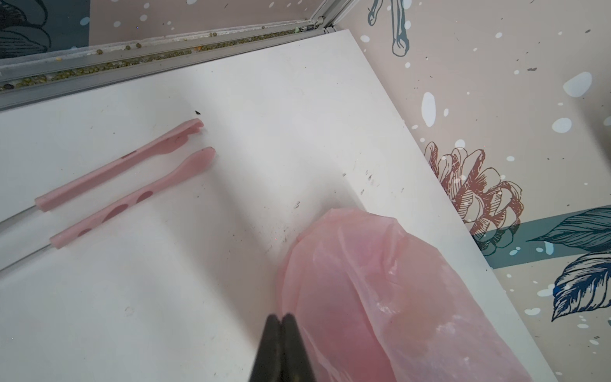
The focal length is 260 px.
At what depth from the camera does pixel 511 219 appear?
58.4cm

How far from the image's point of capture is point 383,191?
442mm

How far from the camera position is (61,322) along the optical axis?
15.4cm

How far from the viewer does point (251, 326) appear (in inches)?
9.27

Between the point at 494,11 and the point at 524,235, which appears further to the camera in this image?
the point at 524,235

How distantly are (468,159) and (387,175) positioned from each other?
0.719 feet

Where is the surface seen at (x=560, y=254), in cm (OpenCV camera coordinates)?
(49.1, 11.3, 57.1)

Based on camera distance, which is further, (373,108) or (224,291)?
(373,108)

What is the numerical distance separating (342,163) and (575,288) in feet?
1.823

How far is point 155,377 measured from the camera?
18.0cm

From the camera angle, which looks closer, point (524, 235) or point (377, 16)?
point (377, 16)

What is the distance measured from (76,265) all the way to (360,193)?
33.7cm

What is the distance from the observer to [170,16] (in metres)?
0.289

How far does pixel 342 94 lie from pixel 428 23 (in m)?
0.212

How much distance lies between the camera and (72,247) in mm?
166

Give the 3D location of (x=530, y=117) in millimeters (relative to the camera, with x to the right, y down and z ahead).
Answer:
(386, -121, 491)

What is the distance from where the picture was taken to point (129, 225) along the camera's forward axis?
0.630ft
